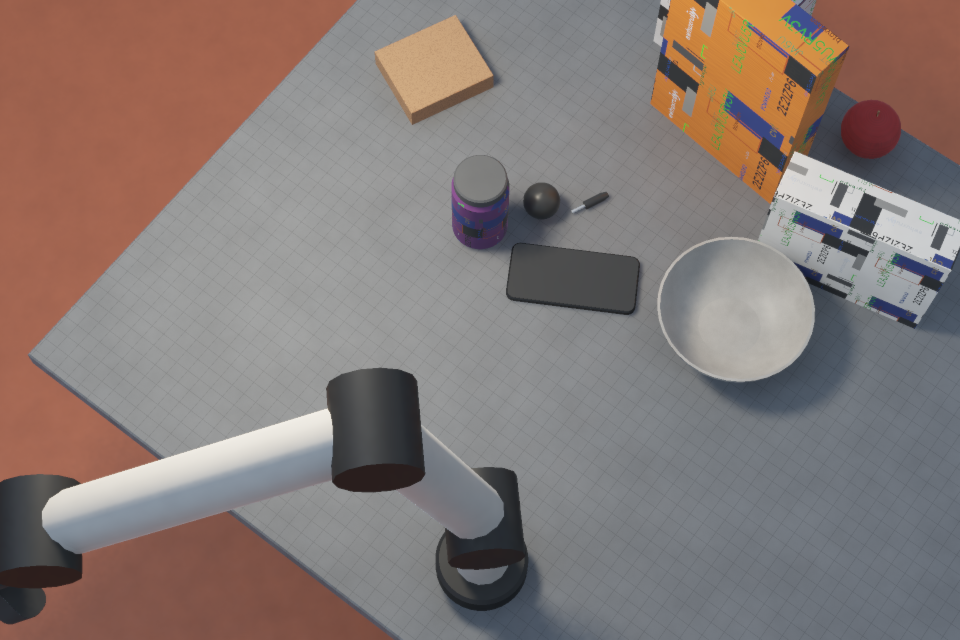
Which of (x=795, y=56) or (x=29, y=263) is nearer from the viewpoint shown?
(x=795, y=56)

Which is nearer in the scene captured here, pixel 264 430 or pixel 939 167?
pixel 264 430

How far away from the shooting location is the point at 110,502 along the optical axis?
1.415 m

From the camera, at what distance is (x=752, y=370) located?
1.872 meters

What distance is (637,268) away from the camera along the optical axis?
193.0 centimetres

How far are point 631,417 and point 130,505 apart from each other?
0.650 meters

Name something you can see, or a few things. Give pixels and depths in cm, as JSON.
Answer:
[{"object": "phone", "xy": [573, 278], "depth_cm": 192.4}, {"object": "plug", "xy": [592, 201], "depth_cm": 196.0}]

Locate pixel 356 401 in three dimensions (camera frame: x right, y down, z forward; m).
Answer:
(-0.098, 0.065, 1.345)

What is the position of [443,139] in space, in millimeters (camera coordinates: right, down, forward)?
(-43, -213, 2003)

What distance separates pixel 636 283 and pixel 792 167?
22.7 centimetres

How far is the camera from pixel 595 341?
74.94 inches

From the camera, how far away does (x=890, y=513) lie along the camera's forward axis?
1.828 meters

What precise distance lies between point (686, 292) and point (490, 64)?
1.240 ft

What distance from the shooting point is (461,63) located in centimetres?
201.0

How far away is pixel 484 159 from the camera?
185.7 cm

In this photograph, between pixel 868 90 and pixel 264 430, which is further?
pixel 868 90

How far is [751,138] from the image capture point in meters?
1.897

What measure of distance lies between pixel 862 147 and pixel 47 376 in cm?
143.0
